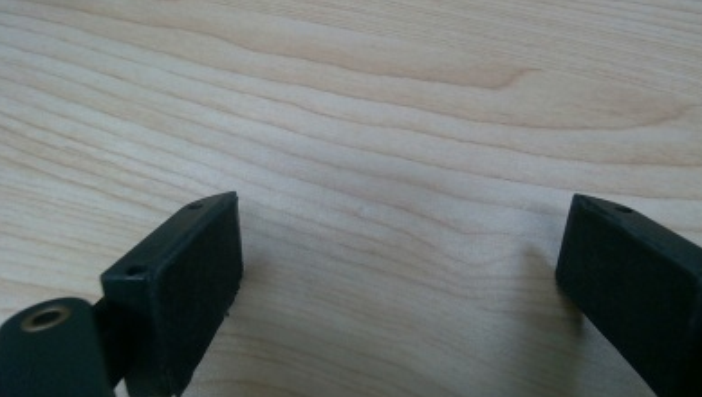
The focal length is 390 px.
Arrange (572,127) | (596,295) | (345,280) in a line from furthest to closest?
(572,127) > (345,280) > (596,295)

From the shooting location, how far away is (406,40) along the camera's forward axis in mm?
140

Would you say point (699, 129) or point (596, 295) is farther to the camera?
point (699, 129)

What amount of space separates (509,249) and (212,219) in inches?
2.94

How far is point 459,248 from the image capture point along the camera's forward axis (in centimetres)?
10.4

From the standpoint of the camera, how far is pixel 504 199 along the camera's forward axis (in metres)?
0.11

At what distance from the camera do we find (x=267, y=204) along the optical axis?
0.11m

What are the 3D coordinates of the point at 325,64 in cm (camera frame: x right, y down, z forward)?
(-0.9, -4.6, 13.5)

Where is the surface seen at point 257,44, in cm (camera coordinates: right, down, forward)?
(-3.4, -5.5, 14.1)

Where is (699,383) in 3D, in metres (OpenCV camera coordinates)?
(0.054, 0.029, 0.059)

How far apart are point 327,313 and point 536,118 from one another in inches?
3.46

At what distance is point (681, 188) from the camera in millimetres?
110

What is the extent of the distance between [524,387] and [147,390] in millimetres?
77

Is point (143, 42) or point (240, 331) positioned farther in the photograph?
point (143, 42)

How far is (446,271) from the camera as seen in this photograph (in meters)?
0.10

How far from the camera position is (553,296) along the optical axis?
0.319ft

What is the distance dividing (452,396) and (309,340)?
35 millimetres

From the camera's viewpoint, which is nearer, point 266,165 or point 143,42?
point 266,165

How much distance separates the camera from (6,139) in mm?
124

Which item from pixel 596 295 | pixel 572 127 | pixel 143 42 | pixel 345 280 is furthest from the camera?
pixel 143 42

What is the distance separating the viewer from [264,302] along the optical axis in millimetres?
99

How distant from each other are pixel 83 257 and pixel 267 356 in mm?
57

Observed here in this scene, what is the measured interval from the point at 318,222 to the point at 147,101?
0.07 m
